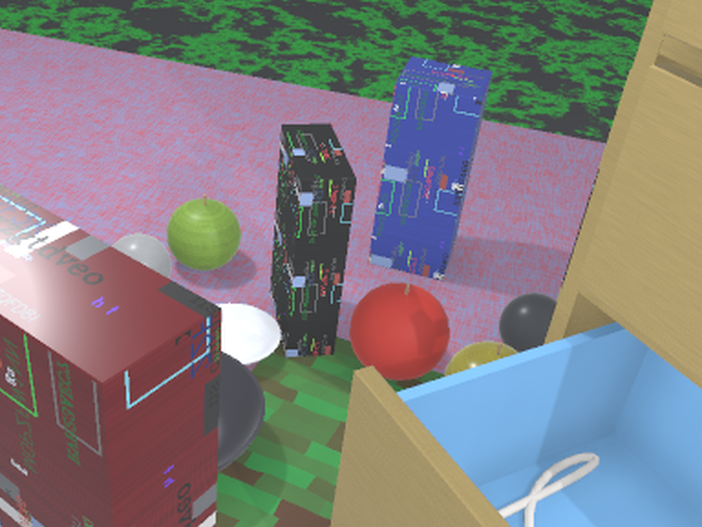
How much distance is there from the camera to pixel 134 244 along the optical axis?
2.292ft

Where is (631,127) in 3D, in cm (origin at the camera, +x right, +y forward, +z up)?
(14.9, 46.0, 7.2)

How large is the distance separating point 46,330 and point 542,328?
485 mm

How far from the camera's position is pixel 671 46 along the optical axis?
444 millimetres

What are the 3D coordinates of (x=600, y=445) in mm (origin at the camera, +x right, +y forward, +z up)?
(181, 622, -133)

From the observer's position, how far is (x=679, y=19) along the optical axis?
0.423m

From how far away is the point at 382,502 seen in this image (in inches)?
17.94

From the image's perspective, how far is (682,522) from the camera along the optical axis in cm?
57.0

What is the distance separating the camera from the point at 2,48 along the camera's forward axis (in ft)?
3.826

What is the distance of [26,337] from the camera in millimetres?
270

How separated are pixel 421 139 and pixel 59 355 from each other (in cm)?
51.5

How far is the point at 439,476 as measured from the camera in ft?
1.310
